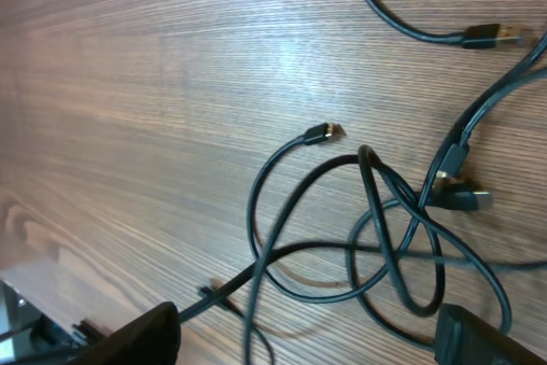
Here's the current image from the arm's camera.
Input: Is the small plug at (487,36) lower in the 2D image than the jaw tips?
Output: No.
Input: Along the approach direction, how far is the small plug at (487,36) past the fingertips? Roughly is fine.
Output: About 0.16 m along the axis.
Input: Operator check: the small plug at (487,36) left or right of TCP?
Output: Right, I think.
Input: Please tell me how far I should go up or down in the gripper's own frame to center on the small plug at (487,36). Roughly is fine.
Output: You'd move 0.07 m up.
